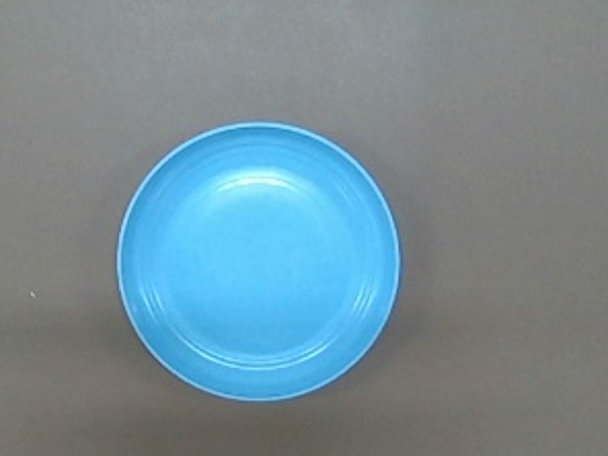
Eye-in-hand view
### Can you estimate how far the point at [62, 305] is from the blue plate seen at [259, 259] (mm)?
approximately 149 mm

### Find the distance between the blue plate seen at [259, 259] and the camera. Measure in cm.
approximately 57.3 cm

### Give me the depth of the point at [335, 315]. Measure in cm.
approximately 57.8 cm

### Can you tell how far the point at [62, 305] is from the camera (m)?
approximately 0.571 m

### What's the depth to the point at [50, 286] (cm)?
approximately 56.9 cm

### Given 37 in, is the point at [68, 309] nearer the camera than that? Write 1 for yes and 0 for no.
1

